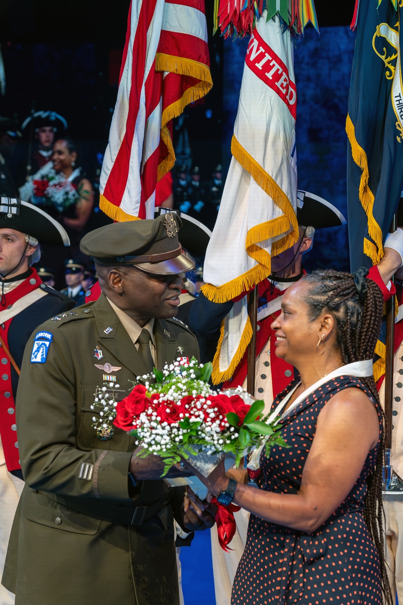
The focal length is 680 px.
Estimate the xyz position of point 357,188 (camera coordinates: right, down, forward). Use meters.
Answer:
(0.78, -0.57, 3.40)

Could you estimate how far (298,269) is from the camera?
3584 millimetres

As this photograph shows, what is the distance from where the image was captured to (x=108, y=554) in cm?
213

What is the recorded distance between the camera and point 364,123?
3.32 metres

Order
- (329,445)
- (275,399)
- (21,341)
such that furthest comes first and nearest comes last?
(21,341) → (275,399) → (329,445)

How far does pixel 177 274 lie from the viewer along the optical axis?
2.35 meters

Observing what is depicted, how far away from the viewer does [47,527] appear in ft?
6.95

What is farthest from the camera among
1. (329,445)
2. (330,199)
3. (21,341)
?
(330,199)

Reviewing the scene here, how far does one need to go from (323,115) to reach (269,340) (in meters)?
2.52

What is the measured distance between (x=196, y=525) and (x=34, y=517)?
0.52 metres

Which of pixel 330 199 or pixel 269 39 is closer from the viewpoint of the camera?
pixel 269 39

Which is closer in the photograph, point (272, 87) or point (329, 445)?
point (329, 445)

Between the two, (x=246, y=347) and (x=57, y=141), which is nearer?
(x=246, y=347)

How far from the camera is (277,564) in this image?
1960mm

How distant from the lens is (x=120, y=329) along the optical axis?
7.50 feet

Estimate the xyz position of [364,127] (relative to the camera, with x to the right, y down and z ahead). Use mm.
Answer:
(792, -852, 3316)

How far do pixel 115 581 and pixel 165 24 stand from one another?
2.90 metres

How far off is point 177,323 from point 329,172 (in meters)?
3.12

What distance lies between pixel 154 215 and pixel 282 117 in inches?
41.9

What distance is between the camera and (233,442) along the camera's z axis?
1.80 meters

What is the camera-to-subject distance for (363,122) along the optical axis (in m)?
3.32

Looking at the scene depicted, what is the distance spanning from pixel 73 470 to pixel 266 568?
63cm

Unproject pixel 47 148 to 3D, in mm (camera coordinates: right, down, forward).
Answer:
(-1331, -1336, 5895)
